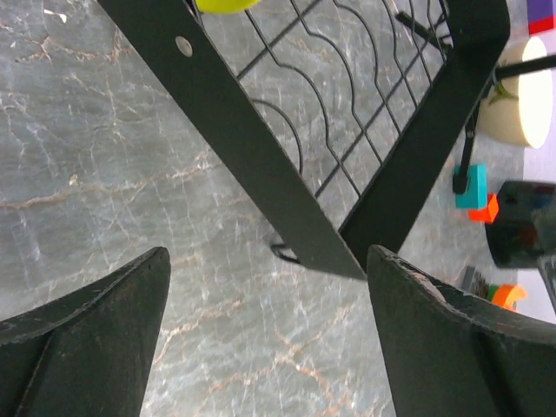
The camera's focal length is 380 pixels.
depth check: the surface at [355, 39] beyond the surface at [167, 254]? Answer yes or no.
yes
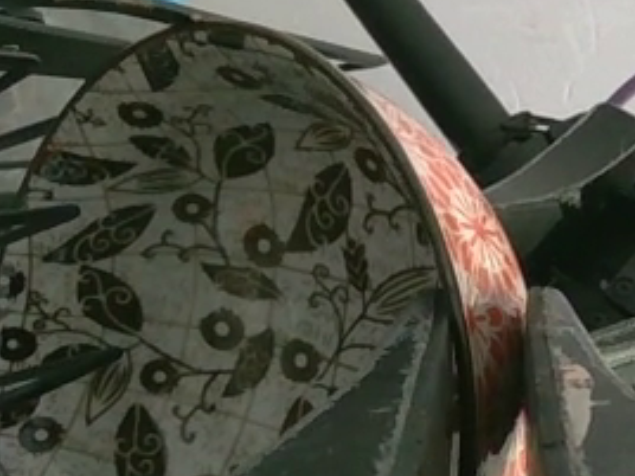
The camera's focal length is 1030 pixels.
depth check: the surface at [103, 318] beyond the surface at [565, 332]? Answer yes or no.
yes
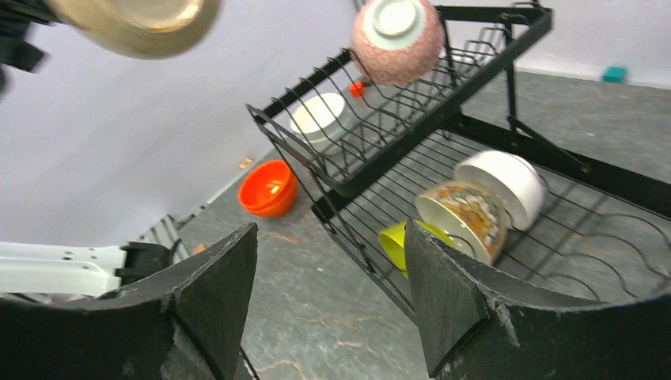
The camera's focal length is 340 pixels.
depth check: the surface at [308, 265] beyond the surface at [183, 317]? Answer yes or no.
yes
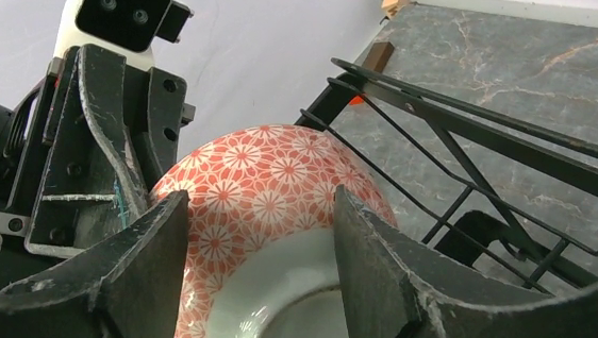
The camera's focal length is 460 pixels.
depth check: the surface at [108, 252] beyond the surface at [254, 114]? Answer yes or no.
no
